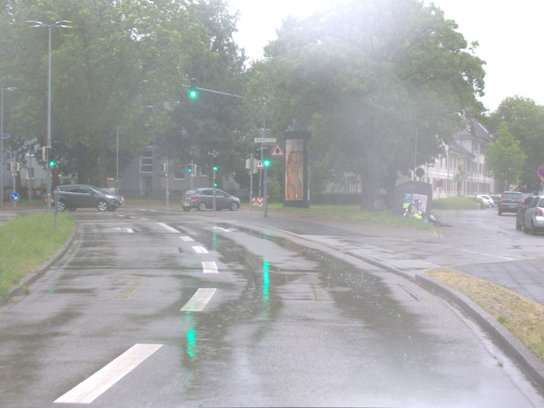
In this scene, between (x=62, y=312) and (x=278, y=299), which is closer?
(x=62, y=312)

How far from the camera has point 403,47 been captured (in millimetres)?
51497

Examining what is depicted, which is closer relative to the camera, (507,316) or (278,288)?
(507,316)

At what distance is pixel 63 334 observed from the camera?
11598 mm

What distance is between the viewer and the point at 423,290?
54.2ft

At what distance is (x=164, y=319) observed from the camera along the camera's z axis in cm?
1285

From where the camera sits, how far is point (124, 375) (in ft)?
30.3

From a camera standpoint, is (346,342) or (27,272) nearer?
(346,342)

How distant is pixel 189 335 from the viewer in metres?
11.5

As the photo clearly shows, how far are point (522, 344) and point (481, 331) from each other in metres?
1.50

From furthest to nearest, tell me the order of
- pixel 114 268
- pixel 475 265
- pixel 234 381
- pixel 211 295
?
pixel 475 265
pixel 114 268
pixel 211 295
pixel 234 381

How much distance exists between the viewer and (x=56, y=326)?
12062 mm

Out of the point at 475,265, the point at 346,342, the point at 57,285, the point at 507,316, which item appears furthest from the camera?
the point at 475,265

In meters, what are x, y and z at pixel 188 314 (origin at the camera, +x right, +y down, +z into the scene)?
(-0.94, 1.24, 13.14)

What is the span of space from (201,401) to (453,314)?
19.9 ft

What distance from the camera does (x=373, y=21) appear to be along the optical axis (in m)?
51.2

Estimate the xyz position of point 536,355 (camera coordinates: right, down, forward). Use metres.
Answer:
(2.27, 1.29, 9.94)

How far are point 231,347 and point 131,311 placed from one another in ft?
10.1

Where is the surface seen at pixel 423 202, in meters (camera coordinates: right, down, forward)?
(6.32, -0.06, 48.59)

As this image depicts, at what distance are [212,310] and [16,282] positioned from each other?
3.41 m

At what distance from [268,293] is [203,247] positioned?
28.1 metres

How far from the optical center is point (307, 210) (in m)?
56.2

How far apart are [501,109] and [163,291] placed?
128 ft
